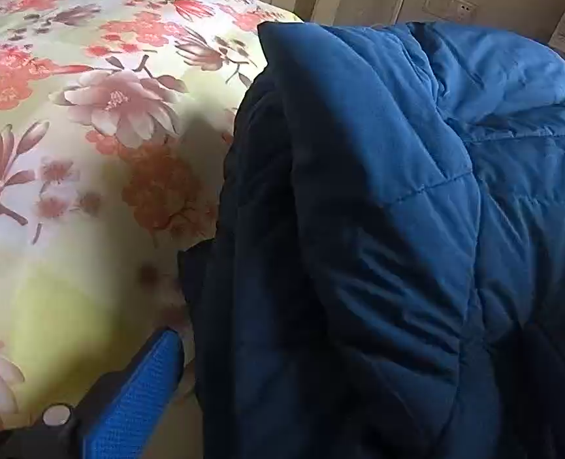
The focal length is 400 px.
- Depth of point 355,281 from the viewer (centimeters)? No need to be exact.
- 9 cm
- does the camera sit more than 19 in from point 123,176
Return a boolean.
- False
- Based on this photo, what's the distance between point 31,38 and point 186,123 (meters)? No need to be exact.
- 0.16 m
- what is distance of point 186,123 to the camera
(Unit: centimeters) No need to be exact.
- 25 cm
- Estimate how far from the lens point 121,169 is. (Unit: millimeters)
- 197 mm
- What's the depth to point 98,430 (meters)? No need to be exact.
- 0.07 m
